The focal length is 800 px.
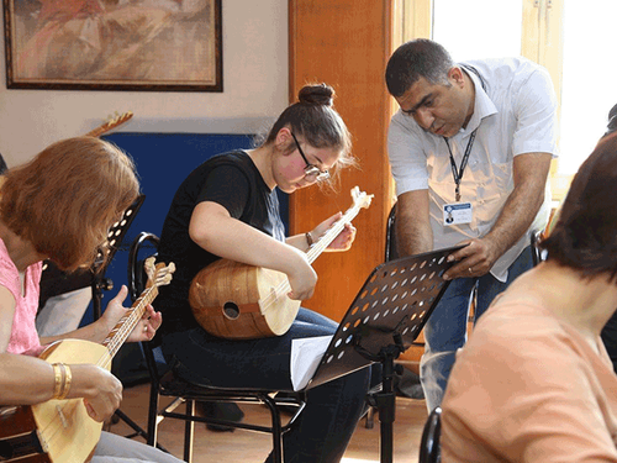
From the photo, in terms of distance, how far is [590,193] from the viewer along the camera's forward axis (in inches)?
37.6

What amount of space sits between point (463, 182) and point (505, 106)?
265mm

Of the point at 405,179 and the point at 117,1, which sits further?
the point at 117,1

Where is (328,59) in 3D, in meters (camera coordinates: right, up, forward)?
(0.09, 0.79, 3.68)

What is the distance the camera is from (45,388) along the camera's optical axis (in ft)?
4.90

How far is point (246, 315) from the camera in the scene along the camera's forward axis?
210 centimetres

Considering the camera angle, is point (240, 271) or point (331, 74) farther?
point (331, 74)

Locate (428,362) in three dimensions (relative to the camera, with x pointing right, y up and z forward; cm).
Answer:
(39, -42, 257)

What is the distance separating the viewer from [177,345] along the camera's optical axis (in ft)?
7.10

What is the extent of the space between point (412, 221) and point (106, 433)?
3.77ft

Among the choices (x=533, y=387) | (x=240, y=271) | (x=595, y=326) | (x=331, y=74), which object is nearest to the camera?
(x=533, y=387)

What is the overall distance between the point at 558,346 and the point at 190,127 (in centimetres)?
337

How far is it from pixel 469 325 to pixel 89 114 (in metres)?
2.20

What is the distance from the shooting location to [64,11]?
4.09m

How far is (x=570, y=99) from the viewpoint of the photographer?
3762 millimetres

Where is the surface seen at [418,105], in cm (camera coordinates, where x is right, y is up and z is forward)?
(32, 36, 231)

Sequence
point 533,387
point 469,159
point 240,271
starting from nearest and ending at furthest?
point 533,387
point 240,271
point 469,159

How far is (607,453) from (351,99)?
9.75ft

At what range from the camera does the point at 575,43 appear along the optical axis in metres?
3.73

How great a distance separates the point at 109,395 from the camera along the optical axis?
1.64 metres

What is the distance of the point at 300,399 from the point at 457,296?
0.65m

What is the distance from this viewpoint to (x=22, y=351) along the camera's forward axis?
166 cm

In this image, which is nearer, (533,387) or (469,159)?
(533,387)
